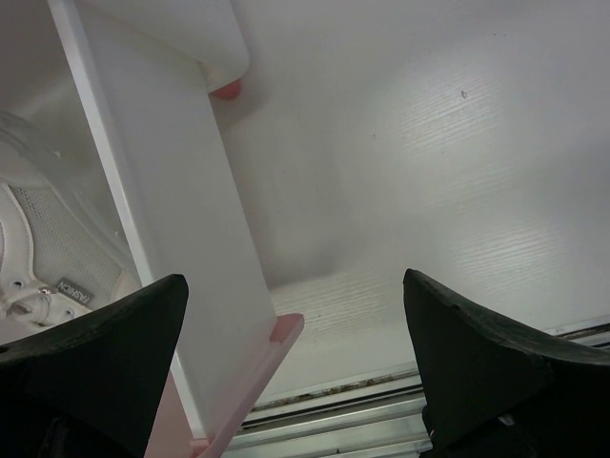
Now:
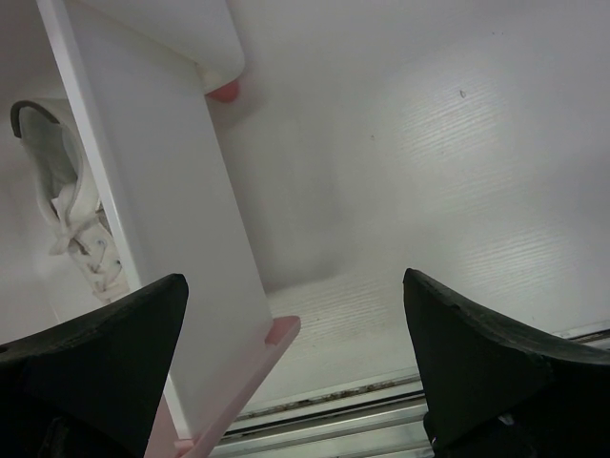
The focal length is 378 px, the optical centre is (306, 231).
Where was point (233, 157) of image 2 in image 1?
[234, 155]
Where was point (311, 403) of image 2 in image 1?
[311, 397]
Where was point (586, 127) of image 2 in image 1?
[584, 129]
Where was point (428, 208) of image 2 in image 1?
[428, 207]
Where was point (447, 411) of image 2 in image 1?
on the gripper
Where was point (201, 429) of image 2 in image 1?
[215, 428]
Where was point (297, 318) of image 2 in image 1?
[301, 315]
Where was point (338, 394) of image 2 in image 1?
[338, 388]
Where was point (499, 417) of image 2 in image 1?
on the gripper
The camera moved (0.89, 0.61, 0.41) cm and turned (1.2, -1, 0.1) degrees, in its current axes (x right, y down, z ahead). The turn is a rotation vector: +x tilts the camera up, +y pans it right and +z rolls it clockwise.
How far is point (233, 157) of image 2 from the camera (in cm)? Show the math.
Match in image 1: (234, 155)
Lens distortion: small
Without the rotation = (234, 155) rotated by (-1.2, 1, -0.1) degrees = (241, 164)
Shift in x = 241 − 233 = 8 px, too small to triangulate
Depth by eye ≈ 41.4 cm
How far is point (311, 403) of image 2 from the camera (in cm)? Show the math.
Match in image 1: (311, 397)
Lens distortion: small
Without the rotation = (311, 397) rotated by (-1.2, 1, -0.1) degrees = (318, 407)
Shift in x = 318 − 311 = 7 px, too small to triangulate
Depth by eye ≈ 43.1 cm
